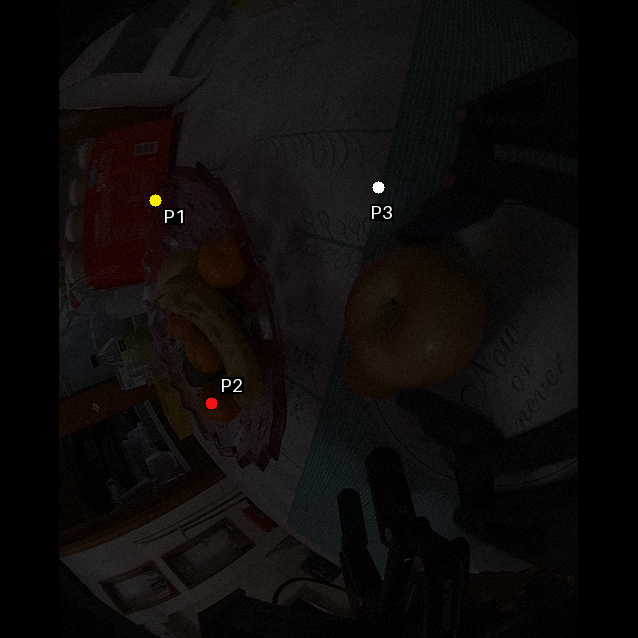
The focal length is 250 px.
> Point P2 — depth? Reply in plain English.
Along the camera's viewing axis, point P2 is 19.8 centimeters out.
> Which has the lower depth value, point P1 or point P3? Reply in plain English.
Of point P1 and point P3, the shallower in depth is point P3.
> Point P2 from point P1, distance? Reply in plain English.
Straight-line distance, point P2 to point P1: 30.5 centimeters.
